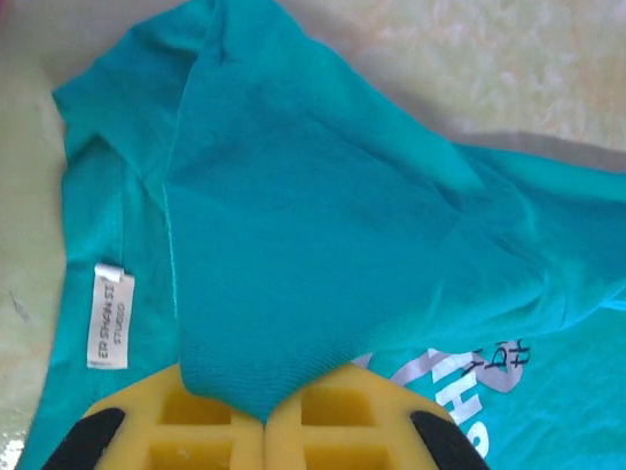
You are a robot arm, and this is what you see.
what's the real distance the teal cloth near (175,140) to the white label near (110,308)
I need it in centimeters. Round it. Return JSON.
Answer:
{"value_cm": 7}
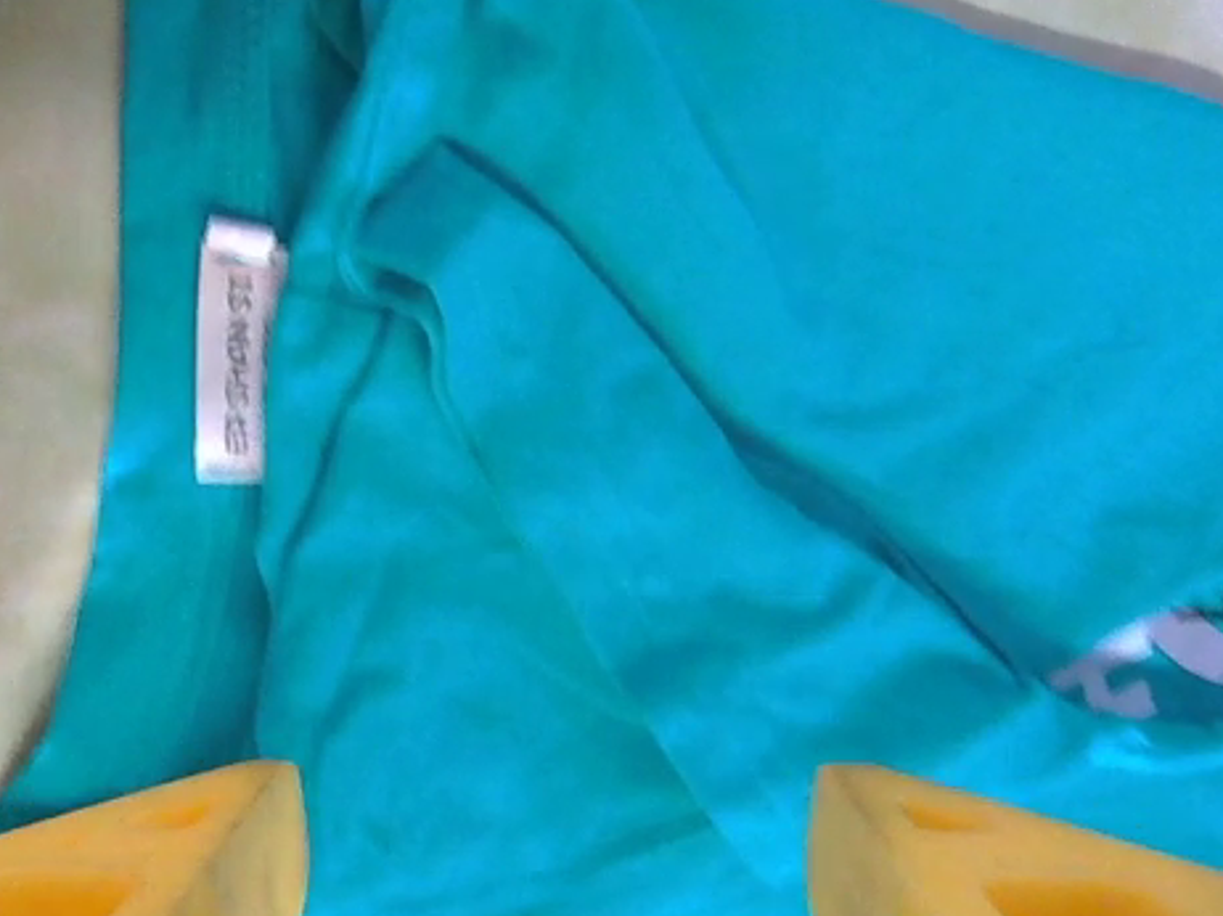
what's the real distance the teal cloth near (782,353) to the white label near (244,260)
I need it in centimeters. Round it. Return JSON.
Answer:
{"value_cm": 10}
